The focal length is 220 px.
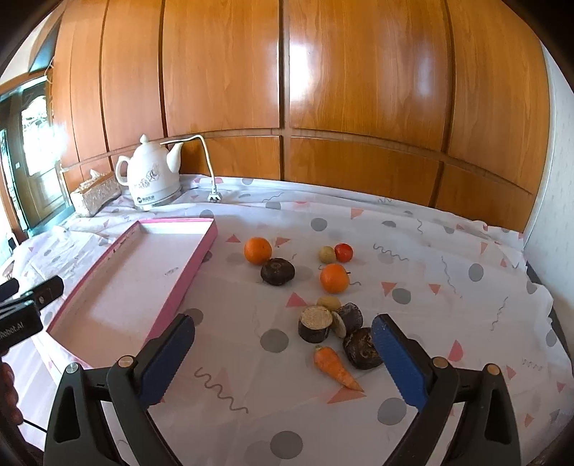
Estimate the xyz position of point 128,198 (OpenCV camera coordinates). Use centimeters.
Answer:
(-50.4, -17.1, 58.2)

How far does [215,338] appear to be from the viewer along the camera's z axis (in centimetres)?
22.1

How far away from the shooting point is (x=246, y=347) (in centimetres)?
21.5

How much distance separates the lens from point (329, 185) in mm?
513

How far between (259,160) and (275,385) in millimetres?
498

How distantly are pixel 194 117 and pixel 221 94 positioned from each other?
4.15 inches

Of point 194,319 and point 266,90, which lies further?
point 266,90

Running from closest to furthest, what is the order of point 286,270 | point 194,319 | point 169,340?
1. point 169,340
2. point 194,319
3. point 286,270

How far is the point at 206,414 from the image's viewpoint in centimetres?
15.0

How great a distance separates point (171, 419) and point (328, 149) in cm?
54.6

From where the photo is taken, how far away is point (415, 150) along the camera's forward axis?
0.396 metres

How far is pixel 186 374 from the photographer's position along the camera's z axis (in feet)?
0.594

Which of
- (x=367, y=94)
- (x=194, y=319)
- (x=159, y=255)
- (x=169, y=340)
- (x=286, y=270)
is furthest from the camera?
(x=367, y=94)

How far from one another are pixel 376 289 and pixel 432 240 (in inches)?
7.40

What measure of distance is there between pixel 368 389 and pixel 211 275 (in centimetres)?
24.7

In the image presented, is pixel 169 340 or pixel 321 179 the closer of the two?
pixel 169 340

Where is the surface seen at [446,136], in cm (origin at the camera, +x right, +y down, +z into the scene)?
(37.1, -25.7, 34.5)

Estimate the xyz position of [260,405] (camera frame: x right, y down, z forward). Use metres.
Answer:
(-0.020, 0.140, 0.162)

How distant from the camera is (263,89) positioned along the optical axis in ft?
1.352

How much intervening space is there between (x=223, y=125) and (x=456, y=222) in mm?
637

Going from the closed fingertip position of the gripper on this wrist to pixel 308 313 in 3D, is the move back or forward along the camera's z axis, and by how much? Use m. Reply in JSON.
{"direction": "forward", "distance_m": 0.098}

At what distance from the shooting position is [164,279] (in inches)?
11.29

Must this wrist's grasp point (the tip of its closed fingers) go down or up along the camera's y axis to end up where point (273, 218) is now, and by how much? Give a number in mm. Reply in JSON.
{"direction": "up", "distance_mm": 96}

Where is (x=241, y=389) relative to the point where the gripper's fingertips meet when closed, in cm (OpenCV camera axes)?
(-4.0, 9.4, 4.5)

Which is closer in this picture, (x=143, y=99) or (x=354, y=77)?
(x=354, y=77)

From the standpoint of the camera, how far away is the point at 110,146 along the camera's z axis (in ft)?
2.041

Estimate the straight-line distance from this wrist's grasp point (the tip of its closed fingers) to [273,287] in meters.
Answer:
0.161
